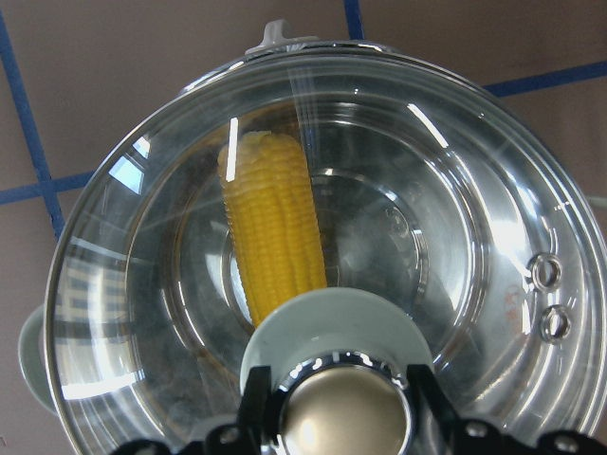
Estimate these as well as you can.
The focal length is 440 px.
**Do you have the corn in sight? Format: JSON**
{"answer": true}

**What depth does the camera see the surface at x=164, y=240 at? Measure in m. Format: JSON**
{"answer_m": 0.231}

